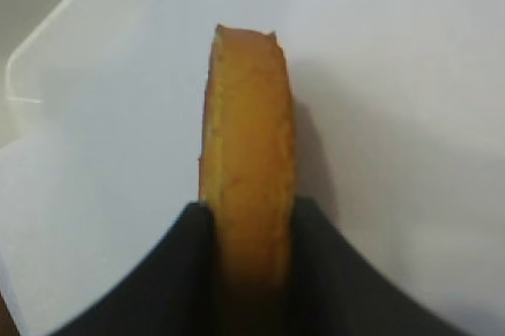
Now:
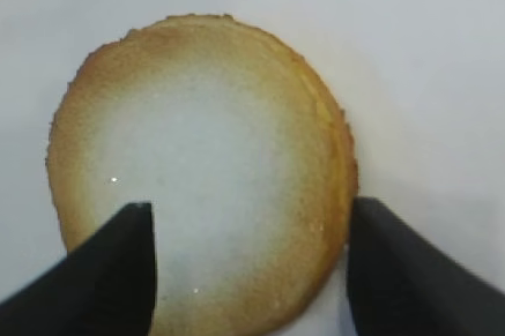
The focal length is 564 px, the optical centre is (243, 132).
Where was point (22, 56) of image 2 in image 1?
[168, 10]
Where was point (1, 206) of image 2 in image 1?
[167, 158]
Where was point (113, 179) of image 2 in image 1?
hidden
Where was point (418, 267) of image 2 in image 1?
on the gripper
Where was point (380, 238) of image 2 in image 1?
on the gripper
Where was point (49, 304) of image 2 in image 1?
on the gripper
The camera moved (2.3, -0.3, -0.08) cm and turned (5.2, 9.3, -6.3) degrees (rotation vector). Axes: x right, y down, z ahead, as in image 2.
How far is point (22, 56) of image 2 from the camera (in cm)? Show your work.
In image 1: (168, 10)
Lens distortion: small
Corrected for the turn = (168, 10) rotated by (-5.2, -9.3, 6.3) degrees = (86, 47)
Shift in x = 86 - 22 = 64 px
Pixels from centre = 86 - 243 = -157 px
Depth = (focal length * move right - pixels from centre * move ahead) / shift = (564 * 2.3 - (-157) * (-0.08)) / 64 = (1297.2 - 12.56) / 64 = 1284.64 / 64 = 20.1 cm
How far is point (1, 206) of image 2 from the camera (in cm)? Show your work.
In image 1: (167, 158)
Lens distortion: small
Corrected for the turn = (167, 158) rotated by (-5.2, -9.3, 6.3) degrees = (65, 197)
Shift in x = 65 - 1 = 64 px
Pixels from centre = 65 - 243 = -178 px
Depth = (focal length * move right - pixels from centre * move ahead) / shift = (564 * 2.3 - (-178) * (-0.08)) / 64 = (1297.2 - 14.24) / 64 = 1282.96 / 64 = 20.0 cm
